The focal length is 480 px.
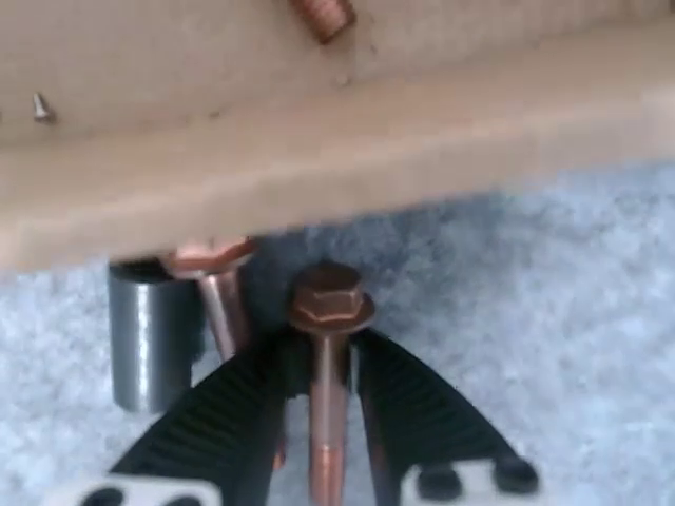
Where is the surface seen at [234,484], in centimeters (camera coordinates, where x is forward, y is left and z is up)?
(7.9, 1.7, -3.8)

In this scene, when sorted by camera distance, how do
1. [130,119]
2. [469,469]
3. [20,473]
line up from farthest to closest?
[20,473], [130,119], [469,469]

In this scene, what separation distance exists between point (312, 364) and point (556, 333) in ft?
0.21

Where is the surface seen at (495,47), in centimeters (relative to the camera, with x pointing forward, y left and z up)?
(9.5, -3.2, 4.1)

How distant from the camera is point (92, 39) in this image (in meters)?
0.09

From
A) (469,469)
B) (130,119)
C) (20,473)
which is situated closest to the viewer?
(469,469)

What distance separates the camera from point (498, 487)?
0.07 meters

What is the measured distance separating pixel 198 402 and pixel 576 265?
0.09 meters

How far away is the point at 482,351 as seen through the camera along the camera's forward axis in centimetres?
12.5

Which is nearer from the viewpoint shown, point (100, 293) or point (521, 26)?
point (521, 26)

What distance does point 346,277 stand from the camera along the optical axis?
0.340ft

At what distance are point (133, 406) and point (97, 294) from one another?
2.8 centimetres

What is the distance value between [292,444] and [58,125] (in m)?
0.10

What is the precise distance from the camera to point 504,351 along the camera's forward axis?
12.5 cm

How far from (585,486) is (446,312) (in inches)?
3.02

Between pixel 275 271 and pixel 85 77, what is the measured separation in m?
0.06

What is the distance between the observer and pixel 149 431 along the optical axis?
3.44 inches

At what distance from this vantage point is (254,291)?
0.384 feet

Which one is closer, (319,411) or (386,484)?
(386,484)

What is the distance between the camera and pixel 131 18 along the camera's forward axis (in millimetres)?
92

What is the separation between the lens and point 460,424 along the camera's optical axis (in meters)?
0.09

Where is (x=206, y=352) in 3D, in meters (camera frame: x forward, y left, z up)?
(0.123, 0.033, -0.026)

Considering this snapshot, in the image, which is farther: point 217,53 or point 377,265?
point 377,265
